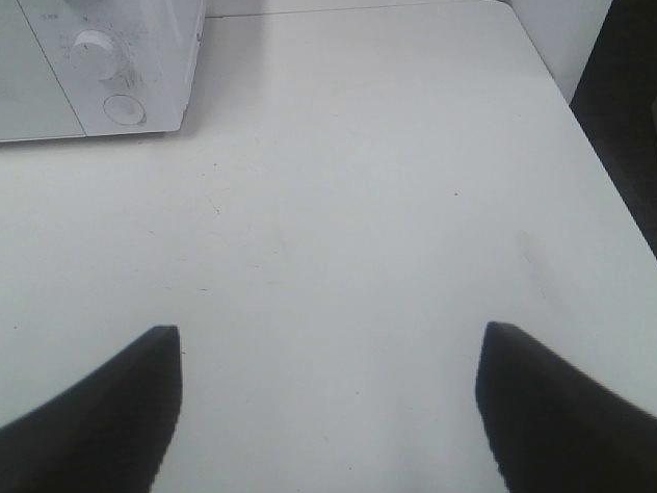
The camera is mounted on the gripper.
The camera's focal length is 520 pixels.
Operator: I need to know which is nearer the camera, point <530, 371> or point <109, 69>.
Robot: Point <530, 371>.
Operator: Which is closer to the camera if you compare point <229, 327> and point <15, 148>?
Robot: Point <229, 327>.
Operator: Give the depth of point <105, 276> relative to the camera.
Robot: 43.0 cm.
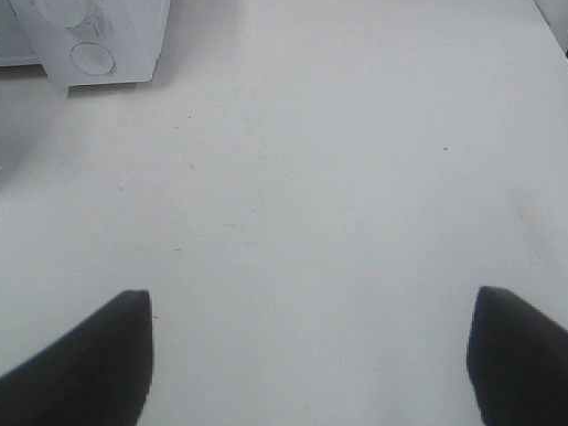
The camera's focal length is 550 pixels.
Operator: I need to know which is nearer the camera, point <156, 25> or point <394, 383>.
Robot: Point <394, 383>.
Operator: Which is closer to the camera if you compare point <216, 337> and point <204, 148>?
Robot: Point <216, 337>.
Operator: Give the depth of point <363, 382> relative to the camera.
Robot: 35.4 cm.
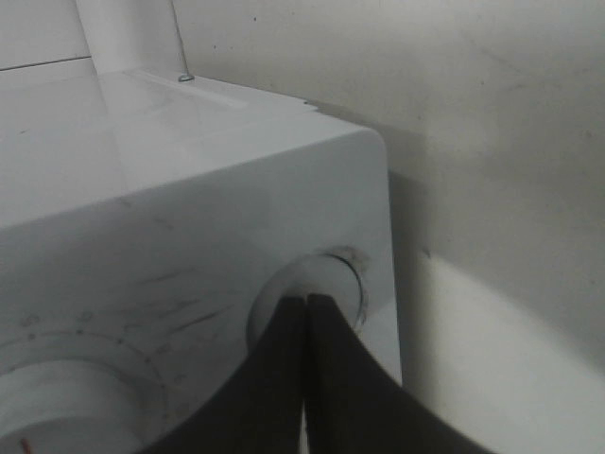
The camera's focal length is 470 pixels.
Operator: I need to know which is nearer the camera, point <356, 39> or point <149, 319>.
Robot: Point <149, 319>.
Operator: Which is closer to the camera if you compare point <406, 46> and point <231, 267>?
Robot: Point <231, 267>.
Operator: Give the depth of point <337, 72> relative to the camera.
Robot: 16.9 cm.
